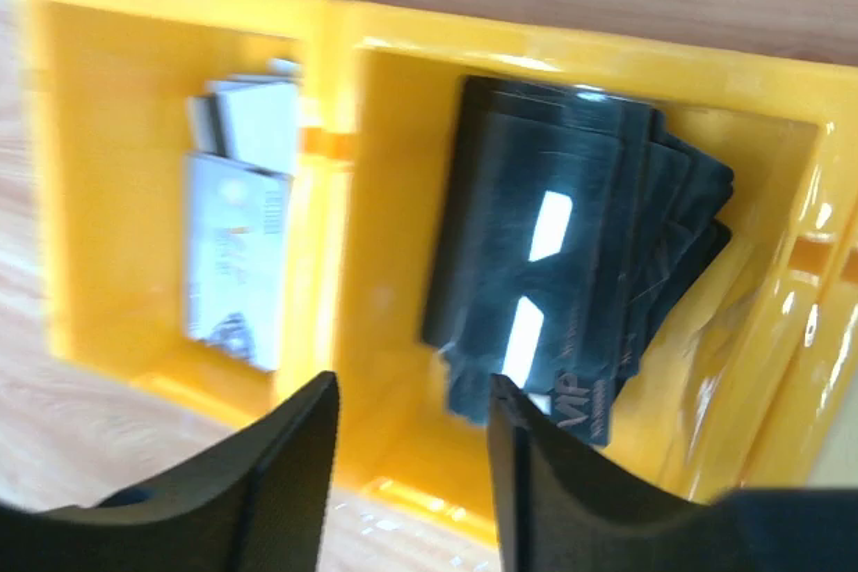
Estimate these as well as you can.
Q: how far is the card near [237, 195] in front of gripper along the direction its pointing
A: 11.3cm
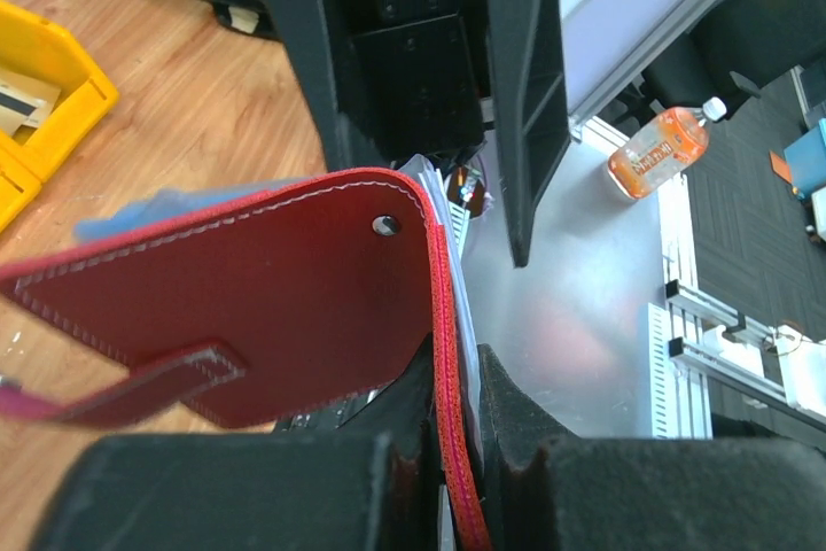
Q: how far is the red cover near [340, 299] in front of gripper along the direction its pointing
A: 0.7cm
